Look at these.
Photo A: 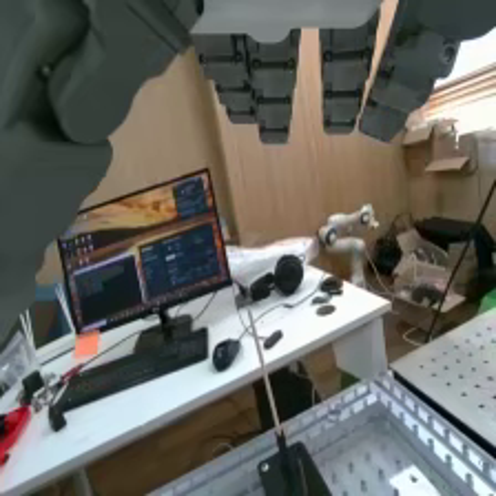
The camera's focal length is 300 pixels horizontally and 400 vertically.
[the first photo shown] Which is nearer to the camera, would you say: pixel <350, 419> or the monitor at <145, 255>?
pixel <350, 419>
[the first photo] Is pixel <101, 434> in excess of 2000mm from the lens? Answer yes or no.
no
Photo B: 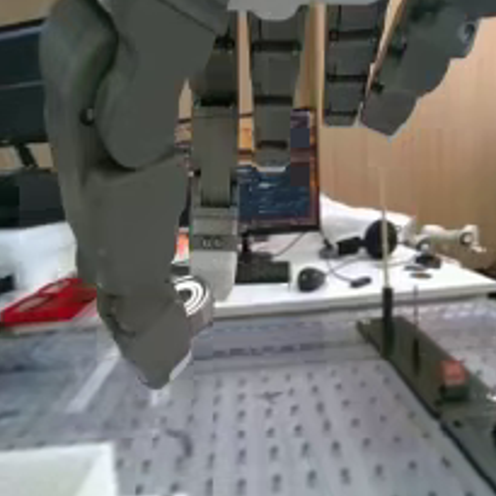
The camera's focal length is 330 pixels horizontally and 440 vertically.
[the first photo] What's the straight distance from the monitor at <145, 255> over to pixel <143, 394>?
379mm
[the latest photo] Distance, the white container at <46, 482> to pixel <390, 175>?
2844mm
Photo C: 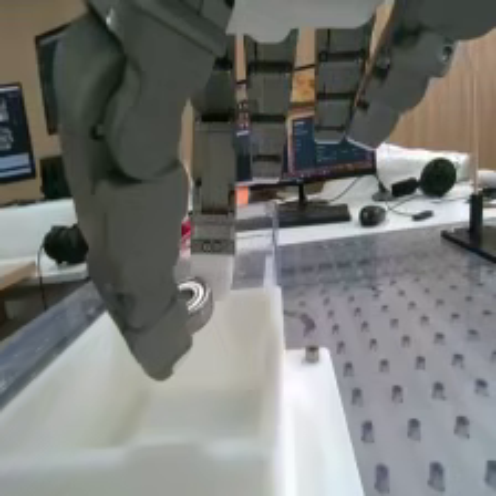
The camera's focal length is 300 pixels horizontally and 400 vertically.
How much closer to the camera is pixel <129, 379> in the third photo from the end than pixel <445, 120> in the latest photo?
1584mm
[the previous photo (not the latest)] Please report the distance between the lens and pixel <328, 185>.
2601mm
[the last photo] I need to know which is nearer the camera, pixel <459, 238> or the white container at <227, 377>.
the white container at <227, 377>
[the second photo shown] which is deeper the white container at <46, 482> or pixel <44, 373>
pixel <44, 373>
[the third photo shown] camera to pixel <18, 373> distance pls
272mm
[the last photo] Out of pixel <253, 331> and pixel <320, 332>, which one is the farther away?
pixel <320, 332>
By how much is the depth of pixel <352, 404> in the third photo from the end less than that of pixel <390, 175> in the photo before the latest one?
2198mm
